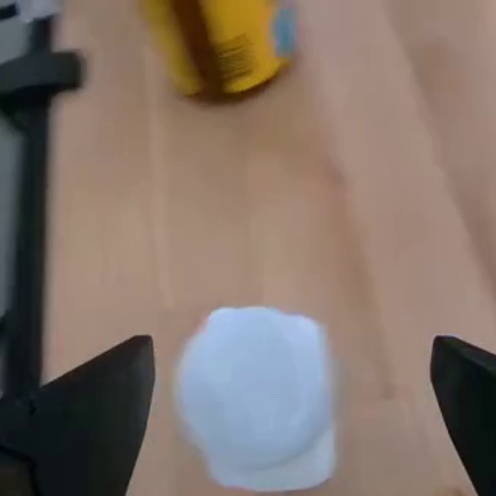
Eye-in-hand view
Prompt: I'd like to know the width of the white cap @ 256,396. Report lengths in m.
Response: To grasp the white cap @ 256,396, the gripper must open about 0.040 meters.

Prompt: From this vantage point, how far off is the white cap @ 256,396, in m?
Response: From the viewpoint of this photo, the white cap @ 256,396 is 0.118 meters away.

